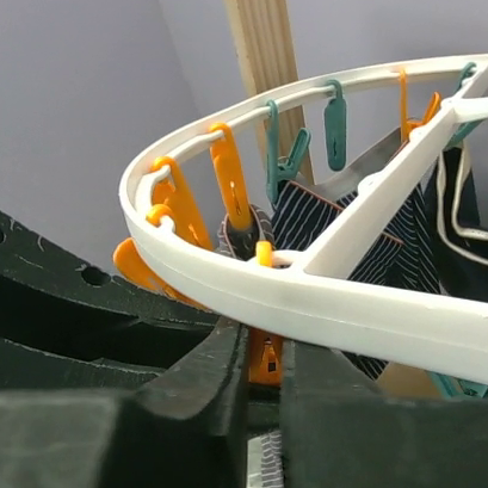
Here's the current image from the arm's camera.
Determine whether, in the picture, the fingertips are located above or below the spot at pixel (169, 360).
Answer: Above
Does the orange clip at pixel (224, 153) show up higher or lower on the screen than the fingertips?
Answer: Higher
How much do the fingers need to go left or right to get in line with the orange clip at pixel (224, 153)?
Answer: 27 millimetres left
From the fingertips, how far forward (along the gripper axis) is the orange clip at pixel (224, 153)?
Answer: Roughly 101 millimetres
